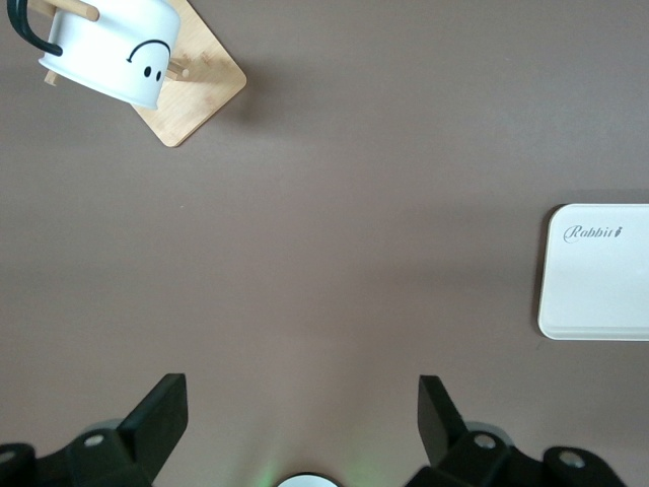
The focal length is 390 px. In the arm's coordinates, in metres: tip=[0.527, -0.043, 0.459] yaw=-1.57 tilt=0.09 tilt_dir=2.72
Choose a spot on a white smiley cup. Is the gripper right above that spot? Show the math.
White smiley cup: pixel (118, 55)
Spot straight below the gripper: (332, 236)
Offset right in the image ≈ -0.161 m
Offset up in the image ≈ 0.191 m
Image right, in the arm's axes = (cos(yaw), sin(yaw)) = (cos(-1.57), sin(-1.57)) = (0.001, -1.000)
Image up, in the arm's axes = (-sin(yaw), cos(yaw)) = (1.000, 0.001)
Move = offset right * image right + offset up * image up = -0.161 * (0.001, -1.000) + 0.191 * (1.000, 0.001) = (0.191, 0.161) m
Goal = tip + move = (0.527, -0.043) + (0.191, 0.161) = (0.718, 0.118) m
Length of the move = sqrt(0.191^2 + 0.161^2) = 0.250 m
Lined up (within 0.02 m)? 0.250 >= 0.02, so no
